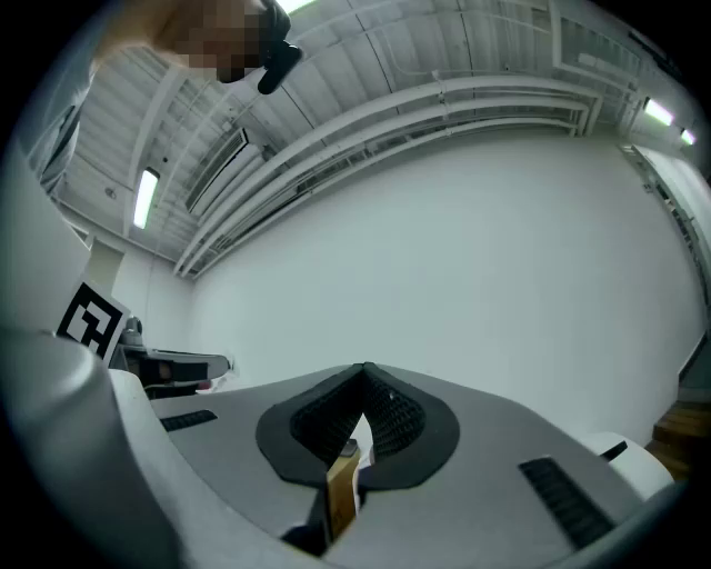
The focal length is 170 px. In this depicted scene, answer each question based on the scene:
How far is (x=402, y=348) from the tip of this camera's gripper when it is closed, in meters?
0.72

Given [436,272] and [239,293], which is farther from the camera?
[239,293]

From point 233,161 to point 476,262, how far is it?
73.80 inches

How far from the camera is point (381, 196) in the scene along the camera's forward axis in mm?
1106

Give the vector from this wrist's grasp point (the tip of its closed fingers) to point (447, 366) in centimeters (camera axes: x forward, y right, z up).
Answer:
(53.5, 38.8, -30.4)

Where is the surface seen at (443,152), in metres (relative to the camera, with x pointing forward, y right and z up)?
(1.016, 0.646, 1.009)

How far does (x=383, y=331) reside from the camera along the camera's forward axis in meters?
0.81

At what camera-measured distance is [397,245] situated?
0.94m

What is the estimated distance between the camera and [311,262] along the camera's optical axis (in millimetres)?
1171

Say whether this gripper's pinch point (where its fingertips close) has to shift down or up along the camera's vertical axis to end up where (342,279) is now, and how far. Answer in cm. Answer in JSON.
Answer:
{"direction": "up", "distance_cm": 8.1}

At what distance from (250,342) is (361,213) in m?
1.34

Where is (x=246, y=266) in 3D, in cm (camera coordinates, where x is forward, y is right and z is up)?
(158.5, -120.5, 19.2)

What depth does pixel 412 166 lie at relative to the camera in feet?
3.57

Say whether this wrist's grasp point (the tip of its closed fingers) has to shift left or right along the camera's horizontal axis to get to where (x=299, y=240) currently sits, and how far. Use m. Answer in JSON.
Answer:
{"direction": "left", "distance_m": 0.489}

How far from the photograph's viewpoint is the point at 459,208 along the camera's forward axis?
84.5cm

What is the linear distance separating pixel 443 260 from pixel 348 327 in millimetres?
613

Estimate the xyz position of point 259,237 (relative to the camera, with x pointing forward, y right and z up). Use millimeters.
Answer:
(1654, -1100, 516)

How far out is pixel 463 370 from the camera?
0.60 metres

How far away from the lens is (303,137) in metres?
0.92

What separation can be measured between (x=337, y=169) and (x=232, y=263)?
1.61 m

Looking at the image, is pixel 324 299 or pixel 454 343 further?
pixel 324 299

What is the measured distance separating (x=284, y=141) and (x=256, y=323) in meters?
1.60

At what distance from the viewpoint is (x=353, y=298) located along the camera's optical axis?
94.1 cm

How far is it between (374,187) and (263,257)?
1.18 metres

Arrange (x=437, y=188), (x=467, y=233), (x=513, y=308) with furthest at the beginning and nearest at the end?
(x=437, y=188) > (x=467, y=233) > (x=513, y=308)

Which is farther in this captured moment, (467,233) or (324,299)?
(324,299)

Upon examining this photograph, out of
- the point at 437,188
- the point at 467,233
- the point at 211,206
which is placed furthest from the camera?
the point at 211,206
